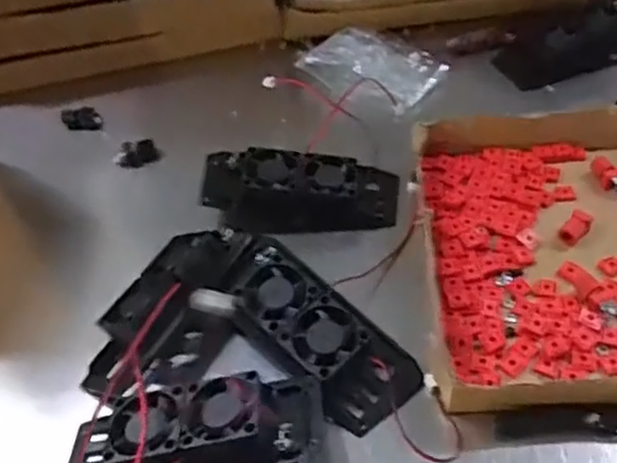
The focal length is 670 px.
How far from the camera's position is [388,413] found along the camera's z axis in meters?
0.374

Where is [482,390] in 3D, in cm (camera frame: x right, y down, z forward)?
(9.6, 8.8, 36.4)

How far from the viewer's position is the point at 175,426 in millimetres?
350

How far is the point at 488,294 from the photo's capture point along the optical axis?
1.368ft

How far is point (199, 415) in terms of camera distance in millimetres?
348

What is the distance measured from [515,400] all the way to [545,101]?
0.305m

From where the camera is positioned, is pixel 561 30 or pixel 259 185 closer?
pixel 259 185

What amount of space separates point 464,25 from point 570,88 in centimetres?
11.8

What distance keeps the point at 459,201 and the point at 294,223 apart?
118 millimetres

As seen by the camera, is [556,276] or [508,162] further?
[508,162]

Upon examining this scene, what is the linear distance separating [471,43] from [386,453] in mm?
397

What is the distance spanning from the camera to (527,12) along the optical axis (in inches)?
23.33

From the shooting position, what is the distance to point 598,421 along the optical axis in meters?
0.351

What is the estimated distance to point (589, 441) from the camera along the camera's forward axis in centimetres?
35.3

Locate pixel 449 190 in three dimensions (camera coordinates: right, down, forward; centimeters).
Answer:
(10.2, -3.0, 48.0)

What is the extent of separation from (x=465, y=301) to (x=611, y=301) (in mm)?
87

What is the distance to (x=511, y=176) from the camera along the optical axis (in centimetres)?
48.1

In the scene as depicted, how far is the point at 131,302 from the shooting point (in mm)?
412

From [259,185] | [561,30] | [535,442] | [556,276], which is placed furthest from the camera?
[561,30]

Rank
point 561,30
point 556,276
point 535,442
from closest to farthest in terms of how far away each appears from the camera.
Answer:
point 535,442 → point 556,276 → point 561,30

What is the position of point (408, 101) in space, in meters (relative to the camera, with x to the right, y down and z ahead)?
(0.085, -0.109, 0.561)

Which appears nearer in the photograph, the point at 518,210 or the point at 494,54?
the point at 518,210

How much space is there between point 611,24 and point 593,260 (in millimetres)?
258
